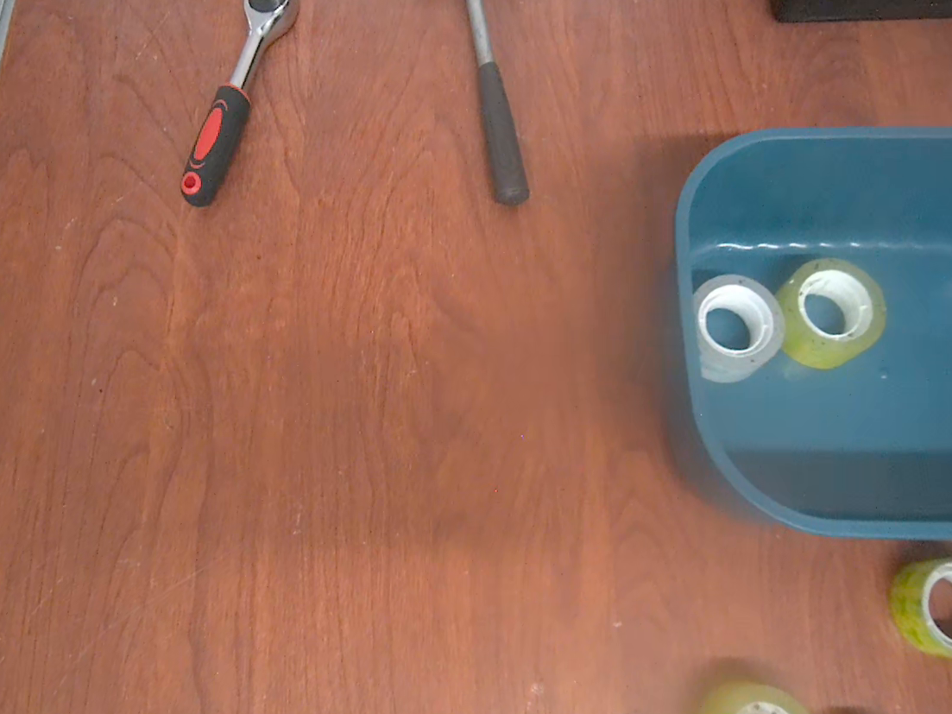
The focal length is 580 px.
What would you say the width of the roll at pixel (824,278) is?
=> roughly 4.8 cm
